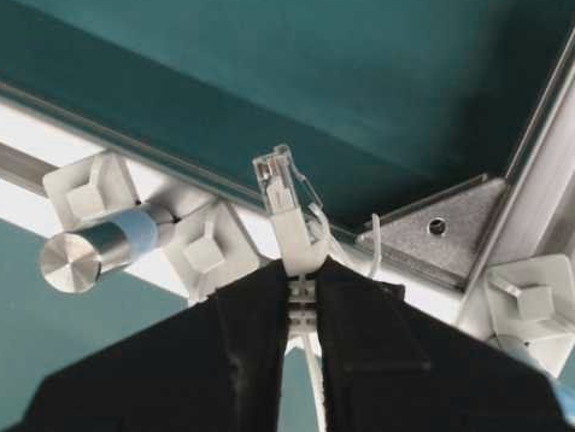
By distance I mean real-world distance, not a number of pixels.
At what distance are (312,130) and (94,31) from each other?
2.68 inches

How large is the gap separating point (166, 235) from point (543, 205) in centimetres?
9.0

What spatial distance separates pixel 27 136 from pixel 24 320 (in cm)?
6.6

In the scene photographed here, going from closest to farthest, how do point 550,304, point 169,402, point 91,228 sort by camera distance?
point 169,402
point 91,228
point 550,304

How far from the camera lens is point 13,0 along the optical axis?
0.229 metres

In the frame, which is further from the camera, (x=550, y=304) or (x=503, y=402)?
(x=550, y=304)

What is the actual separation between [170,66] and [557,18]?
4.20 inches

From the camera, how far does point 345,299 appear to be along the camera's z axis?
117 mm

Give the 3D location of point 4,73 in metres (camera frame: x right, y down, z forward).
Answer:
(-0.082, -0.041, 0.231)

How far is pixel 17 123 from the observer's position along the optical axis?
20.2 centimetres

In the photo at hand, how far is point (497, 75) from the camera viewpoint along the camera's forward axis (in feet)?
0.699

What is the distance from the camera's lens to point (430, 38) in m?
0.214

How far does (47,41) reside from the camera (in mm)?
229

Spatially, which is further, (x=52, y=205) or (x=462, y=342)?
(x=52, y=205)

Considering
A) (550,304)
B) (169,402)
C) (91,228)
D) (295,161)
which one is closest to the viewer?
(169,402)

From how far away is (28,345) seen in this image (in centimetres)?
24.1

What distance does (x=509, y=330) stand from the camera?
18.5cm

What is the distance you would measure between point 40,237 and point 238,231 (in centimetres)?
7.6

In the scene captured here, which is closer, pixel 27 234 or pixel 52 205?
pixel 52 205

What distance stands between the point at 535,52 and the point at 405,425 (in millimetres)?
159

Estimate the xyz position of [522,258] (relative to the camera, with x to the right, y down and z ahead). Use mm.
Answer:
(56, 10, 186)

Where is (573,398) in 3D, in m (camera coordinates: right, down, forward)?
(0.058, 0.037, 0.156)

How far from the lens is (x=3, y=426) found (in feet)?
0.804
